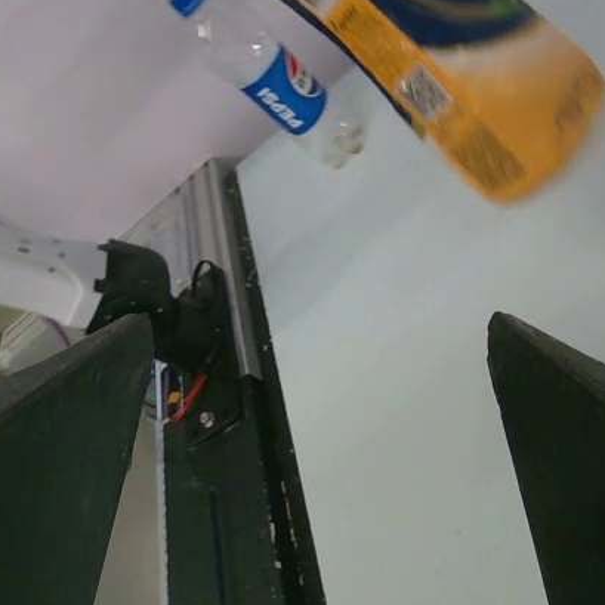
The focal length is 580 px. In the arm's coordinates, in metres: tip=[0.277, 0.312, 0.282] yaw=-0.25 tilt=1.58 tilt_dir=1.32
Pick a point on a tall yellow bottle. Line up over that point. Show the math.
Tall yellow bottle: pixel (475, 70)
Going straight down, the gripper lands at: (603, 536)
Error right in the picture: about 0.051 m, after correcting for the viewing angle (in raw pixels, the point is left of the landing spot)
Error up in the picture: about 0.104 m
Picture right, in the arm's axes = (cos(yaw), sin(yaw)) = (cos(-0.25), sin(-0.25)) = (0.969, -0.247)
Picture up, in the arm's axes = (-sin(yaw), cos(yaw)) = (0.247, 0.969)
Move = error right * picture right + error up * picture up = 0.051 * (0.969, -0.247) + 0.104 * (0.247, 0.969) = (0.075, 0.088) m
Goal = tip + move = (0.277, 0.312) + (0.075, 0.088) = (0.352, 0.400) m
Distance to move = sqrt(0.075^2 + 0.088^2) = 0.116 m
Already lined up (within 0.02 m)? 0.116 >= 0.02, so no
